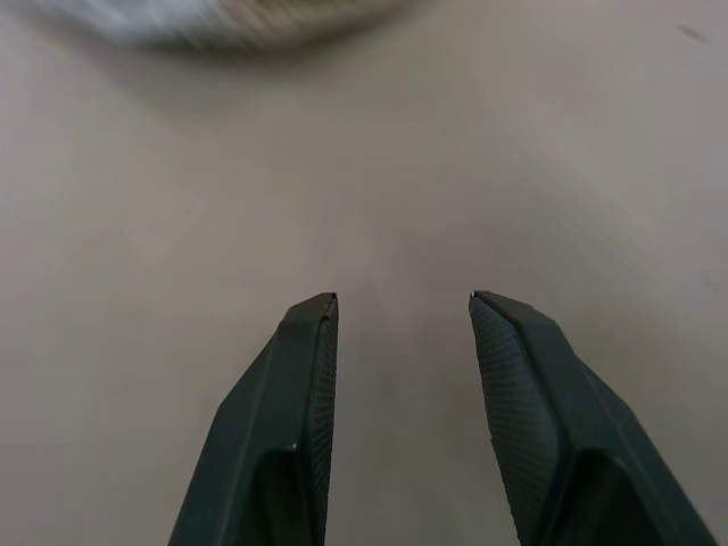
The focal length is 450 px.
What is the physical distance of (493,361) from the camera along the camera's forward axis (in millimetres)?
79

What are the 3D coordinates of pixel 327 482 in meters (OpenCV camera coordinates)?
(-0.005, 0.031, 0.067)

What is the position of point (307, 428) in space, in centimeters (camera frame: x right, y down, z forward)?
(-0.8, 2.1, 6.1)

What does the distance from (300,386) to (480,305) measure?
3.9 centimetres

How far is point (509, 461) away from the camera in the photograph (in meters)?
0.072

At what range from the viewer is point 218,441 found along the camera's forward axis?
0.060 metres

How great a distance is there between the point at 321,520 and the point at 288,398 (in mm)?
19

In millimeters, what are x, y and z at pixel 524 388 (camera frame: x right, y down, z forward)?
(24, 17, 68)

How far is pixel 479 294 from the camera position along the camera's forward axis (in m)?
0.087

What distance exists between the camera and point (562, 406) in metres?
0.061

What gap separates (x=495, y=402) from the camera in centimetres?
7.7

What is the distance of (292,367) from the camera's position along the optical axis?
0.223 ft

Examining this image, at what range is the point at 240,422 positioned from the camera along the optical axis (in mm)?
62

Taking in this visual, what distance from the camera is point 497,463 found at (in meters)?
0.073
